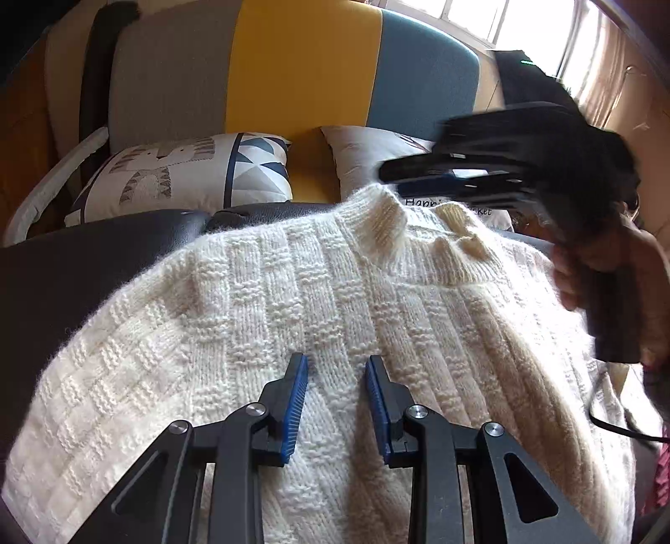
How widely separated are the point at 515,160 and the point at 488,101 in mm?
1248

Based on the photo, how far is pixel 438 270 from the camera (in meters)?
0.171

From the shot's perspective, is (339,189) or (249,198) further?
(339,189)

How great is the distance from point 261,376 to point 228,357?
19mm

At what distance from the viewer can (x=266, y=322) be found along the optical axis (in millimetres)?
125

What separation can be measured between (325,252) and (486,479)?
141 mm

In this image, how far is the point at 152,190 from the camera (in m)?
0.344

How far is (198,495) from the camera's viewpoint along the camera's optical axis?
0.168 feet

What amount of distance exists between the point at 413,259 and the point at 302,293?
8.3cm

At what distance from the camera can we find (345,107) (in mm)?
556

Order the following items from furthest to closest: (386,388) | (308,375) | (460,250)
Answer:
(460,250), (308,375), (386,388)

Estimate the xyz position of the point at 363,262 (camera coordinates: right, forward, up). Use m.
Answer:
(0.018, 0.158, 0.019)

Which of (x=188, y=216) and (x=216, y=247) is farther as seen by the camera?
(x=188, y=216)

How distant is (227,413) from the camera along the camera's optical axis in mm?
97

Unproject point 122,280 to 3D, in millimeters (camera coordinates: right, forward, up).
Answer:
(-155, 141, 9)

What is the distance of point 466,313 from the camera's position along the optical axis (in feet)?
0.499

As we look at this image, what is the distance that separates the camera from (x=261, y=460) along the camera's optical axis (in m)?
0.064

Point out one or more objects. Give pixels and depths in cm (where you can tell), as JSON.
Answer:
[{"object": "white knit sweater", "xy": [318, 301], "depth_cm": 13.7}, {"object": "bright window", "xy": [523, 21]}, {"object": "sofa", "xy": [302, 67]}]
